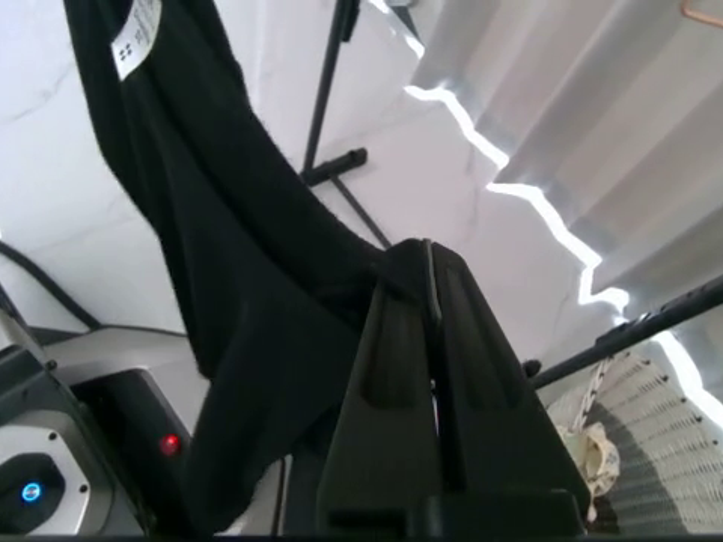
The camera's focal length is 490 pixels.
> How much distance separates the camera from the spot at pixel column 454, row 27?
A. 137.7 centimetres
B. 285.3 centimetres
A.
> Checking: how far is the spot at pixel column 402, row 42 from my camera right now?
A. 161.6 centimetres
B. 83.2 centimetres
A.
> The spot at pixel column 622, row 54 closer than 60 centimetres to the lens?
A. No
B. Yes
A.
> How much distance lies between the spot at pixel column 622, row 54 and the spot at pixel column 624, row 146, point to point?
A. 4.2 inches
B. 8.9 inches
B.
